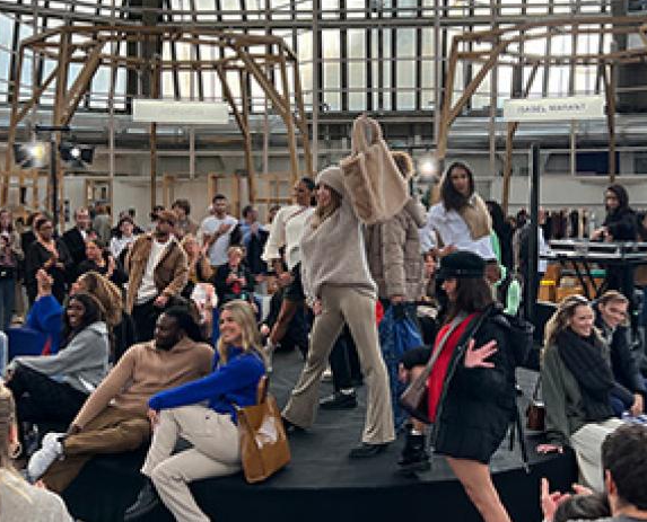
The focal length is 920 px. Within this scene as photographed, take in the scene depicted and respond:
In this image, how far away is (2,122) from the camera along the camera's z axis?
64.0 ft

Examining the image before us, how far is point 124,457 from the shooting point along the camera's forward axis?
4.45 m

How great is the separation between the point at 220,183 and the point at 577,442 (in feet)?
53.5

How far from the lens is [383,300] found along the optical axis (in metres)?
4.76

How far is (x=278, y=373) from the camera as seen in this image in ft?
22.1

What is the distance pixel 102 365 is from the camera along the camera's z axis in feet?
16.8

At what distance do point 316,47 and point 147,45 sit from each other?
3519 millimetres

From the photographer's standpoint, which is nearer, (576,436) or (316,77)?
(576,436)

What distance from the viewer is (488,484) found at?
11.6 ft

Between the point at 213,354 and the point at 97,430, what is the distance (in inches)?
26.0

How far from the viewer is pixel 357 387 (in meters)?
6.20

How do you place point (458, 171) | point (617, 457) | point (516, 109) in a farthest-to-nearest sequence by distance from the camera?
1. point (516, 109)
2. point (458, 171)
3. point (617, 457)

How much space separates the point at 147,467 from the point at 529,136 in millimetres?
17295

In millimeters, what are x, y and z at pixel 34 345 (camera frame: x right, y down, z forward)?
(-2184, 640, 6998)

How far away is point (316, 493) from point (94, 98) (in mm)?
19084

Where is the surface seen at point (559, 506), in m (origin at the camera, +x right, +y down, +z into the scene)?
(0.58, 0.61, 2.26)

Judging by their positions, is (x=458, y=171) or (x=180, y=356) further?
(x=458, y=171)

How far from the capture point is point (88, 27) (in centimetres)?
1165

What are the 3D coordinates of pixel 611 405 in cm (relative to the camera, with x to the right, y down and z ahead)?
(157, 79, 501)

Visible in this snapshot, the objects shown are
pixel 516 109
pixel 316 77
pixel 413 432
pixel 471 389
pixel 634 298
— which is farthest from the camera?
pixel 316 77

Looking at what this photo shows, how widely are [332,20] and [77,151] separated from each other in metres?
9.88

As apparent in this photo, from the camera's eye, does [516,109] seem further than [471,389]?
Yes

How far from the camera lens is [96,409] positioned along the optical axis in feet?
14.5
